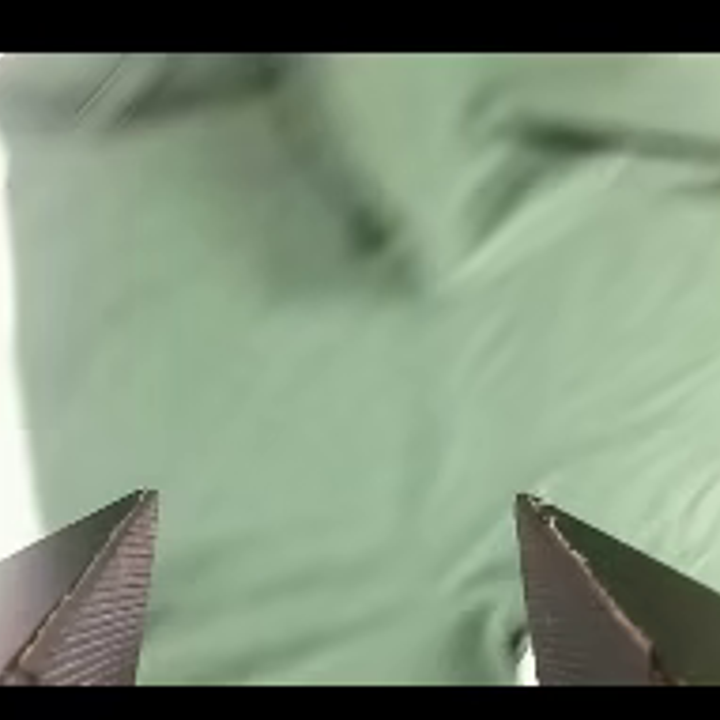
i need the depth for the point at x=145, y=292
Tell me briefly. The point at x=145, y=292 is at a depth of 0.233 m.
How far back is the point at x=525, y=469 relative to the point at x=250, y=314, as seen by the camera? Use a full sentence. The extra depth of the point at x=525, y=469 over the point at x=250, y=314 is 0.105 m.
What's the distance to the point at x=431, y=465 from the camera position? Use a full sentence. The camera is separated from the point at x=431, y=465 by 0.328 m.
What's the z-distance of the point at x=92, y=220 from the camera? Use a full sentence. Seen from the camera, the point at x=92, y=220 lies at a depth of 0.217 m.
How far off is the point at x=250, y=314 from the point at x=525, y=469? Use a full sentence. The distance from the point at x=525, y=469 to the point at x=250, y=314 is 0.153 m.
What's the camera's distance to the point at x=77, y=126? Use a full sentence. In camera coordinates, the point at x=77, y=126 has a depth of 0.205 m.
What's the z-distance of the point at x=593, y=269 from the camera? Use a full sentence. As far as I can tell, the point at x=593, y=269 is 0.329 m from the camera.
